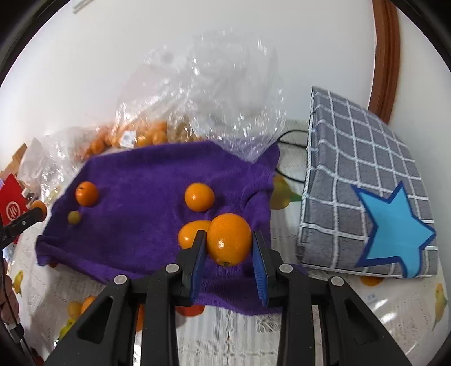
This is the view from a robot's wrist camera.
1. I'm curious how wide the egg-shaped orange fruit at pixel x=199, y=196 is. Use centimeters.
Looks like 3.4 centimeters.
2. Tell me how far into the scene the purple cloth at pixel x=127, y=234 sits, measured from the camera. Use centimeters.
About 18.7 centimeters.
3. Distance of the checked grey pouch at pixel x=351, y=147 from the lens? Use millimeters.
It's about 213 millimeters away.
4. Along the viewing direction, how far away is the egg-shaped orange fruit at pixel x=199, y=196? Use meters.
It's 0.190 meters away.
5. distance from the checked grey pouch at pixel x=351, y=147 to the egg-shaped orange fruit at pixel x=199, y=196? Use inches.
Estimated: 9.2 inches.
